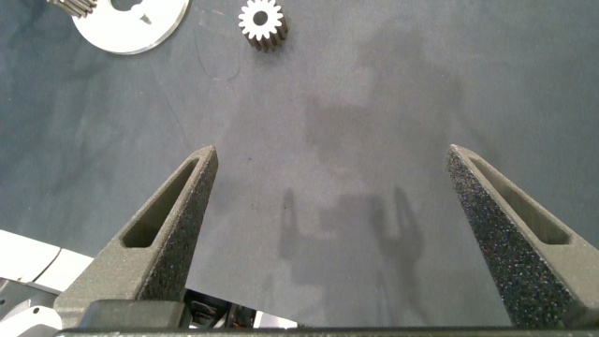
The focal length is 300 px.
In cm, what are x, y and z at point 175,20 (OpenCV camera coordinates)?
(-13.2, -15.4, 31.1)

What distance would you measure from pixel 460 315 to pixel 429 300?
2.8 centimetres

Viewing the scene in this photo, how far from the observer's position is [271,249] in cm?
29.1

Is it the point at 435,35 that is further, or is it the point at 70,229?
the point at 70,229

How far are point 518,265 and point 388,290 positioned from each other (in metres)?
0.210

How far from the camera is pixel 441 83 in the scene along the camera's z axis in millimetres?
278

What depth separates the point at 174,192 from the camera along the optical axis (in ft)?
0.324

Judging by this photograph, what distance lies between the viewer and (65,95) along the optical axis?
33.3 centimetres

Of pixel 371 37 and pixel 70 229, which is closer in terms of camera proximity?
pixel 371 37

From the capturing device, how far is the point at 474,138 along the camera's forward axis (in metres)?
0.271

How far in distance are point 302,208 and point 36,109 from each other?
12.61 inches

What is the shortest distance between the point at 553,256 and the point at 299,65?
263 mm

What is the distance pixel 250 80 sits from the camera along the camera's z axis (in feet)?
0.997

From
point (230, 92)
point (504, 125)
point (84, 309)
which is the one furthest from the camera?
point (230, 92)

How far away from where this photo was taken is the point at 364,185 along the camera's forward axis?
282mm

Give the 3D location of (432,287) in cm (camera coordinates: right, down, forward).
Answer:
(11.5, 10.6, 26.8)

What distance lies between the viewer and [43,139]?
13.16 inches

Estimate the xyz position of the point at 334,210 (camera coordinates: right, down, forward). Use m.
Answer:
(0.029, 0.038, 0.285)

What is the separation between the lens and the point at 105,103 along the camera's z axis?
0.326m

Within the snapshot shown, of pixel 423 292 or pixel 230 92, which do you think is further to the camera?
pixel 230 92

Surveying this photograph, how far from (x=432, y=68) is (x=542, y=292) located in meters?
0.247

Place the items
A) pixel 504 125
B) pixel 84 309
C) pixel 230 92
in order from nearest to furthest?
pixel 84 309
pixel 504 125
pixel 230 92

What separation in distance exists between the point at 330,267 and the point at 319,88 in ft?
0.557
